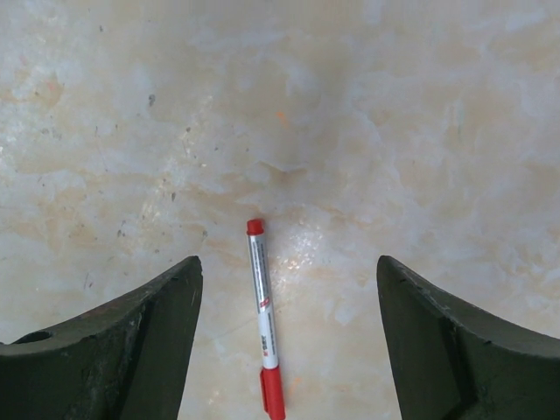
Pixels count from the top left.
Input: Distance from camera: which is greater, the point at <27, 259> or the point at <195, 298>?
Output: point at <27, 259>
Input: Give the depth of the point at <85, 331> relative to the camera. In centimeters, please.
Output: 7.7
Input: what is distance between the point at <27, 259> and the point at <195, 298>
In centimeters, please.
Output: 16.7
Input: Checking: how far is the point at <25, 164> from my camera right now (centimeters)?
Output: 22.9
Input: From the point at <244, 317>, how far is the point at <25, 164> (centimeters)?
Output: 16.1
